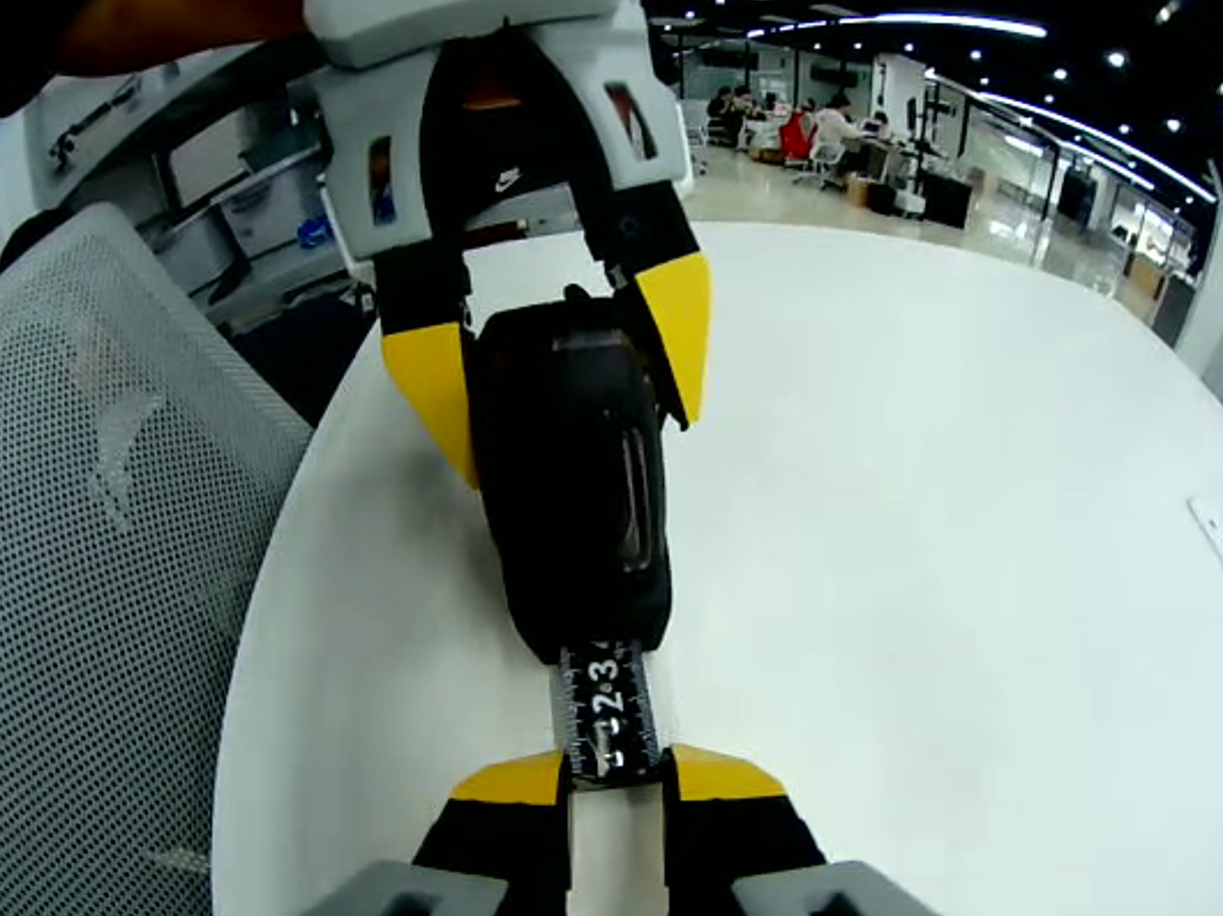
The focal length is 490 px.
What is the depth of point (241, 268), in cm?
83.9
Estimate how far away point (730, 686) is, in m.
0.138
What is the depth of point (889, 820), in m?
0.105
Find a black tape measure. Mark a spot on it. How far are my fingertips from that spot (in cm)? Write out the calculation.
Where the fingertips would meet: pixel (635, 745), depth ≈ 12.5 cm
Black tape measure: pixel (610, 737), depth ≈ 11.5 cm
Forward = object depth - fingertip depth = 11.5 - 12.5 = -1.0 cm
Right of the fingertips ≈ -0.7 cm
Down from the fingertips ≈ -0.8 cm
Straight-line distance = sqrt(forward^2 + right^2 + down^2) = sqrt((-1.0)^2 + (-0.7)^2 + (-0.8)^2) = 1.5 cm
